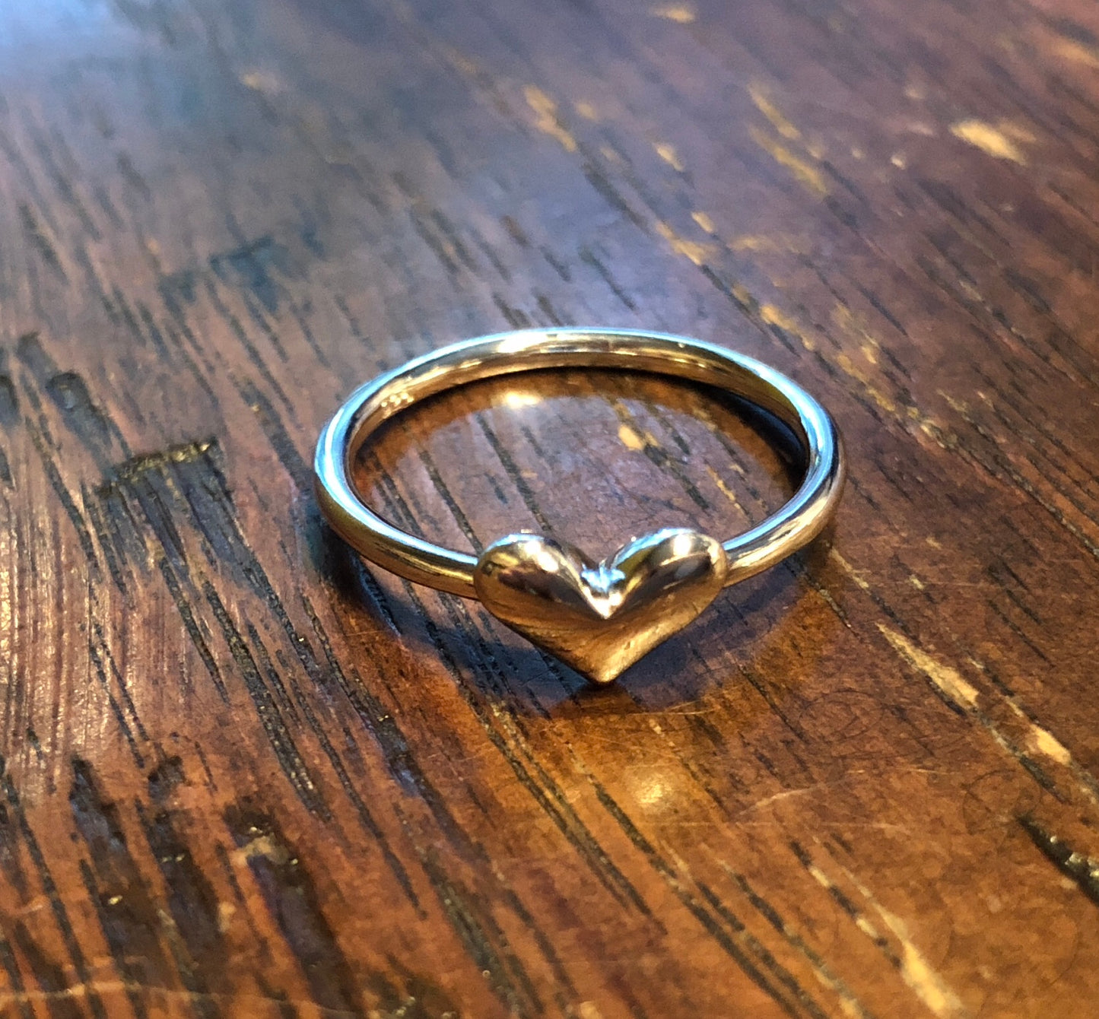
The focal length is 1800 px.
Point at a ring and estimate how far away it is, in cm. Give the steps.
Pixel: (546, 566)
Edge pixels: (318, 491), (832, 509)
Apparent span = √((832 − 318)² + (509 − 491)²) = 514 px
Actual span ≈ 1.9 cm
Distance from the camera = focal length × actual span ÷ apparent span = 1800 × 1.9 ÷ 514 = 6.7 cm
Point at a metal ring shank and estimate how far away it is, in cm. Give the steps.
Pixel: (573, 355)
Edge pixels: (318, 448), (832, 426)
Apparent span = √((832 − 318)² + (448 − 426)²) = 514 px
Actual span ≈ 2.2 cm
Distance from the camera = focal length × actual span ÷ apparent span = 1800 × 2.2 ÷ 514 = 7.7 cm
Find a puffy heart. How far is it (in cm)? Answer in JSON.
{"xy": [601, 594], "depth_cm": 6.2}
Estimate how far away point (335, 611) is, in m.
0.069
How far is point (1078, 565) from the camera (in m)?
0.069
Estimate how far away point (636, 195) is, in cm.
9.3
